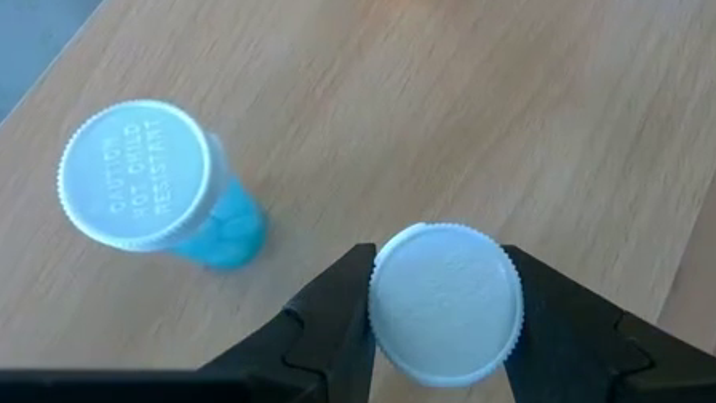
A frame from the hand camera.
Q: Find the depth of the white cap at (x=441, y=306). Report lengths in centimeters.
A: 8.4
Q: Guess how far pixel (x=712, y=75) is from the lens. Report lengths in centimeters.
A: 15.6
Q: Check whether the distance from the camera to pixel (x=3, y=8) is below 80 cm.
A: No
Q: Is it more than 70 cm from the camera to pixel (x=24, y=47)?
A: Yes
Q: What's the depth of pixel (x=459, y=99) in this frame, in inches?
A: 6.2
